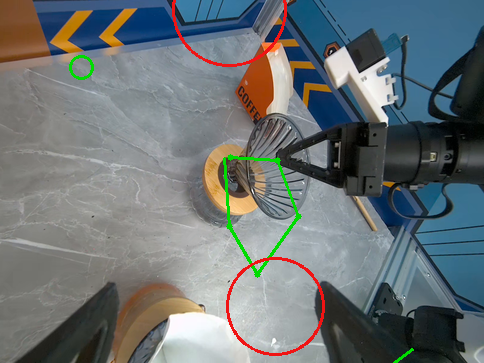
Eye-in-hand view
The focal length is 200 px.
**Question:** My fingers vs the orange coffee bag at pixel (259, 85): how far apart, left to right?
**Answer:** Right: 93 millimetres

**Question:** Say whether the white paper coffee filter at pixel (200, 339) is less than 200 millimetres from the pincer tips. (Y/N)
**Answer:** Y

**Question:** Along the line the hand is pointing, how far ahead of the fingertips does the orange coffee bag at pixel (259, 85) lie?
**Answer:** 409 millimetres

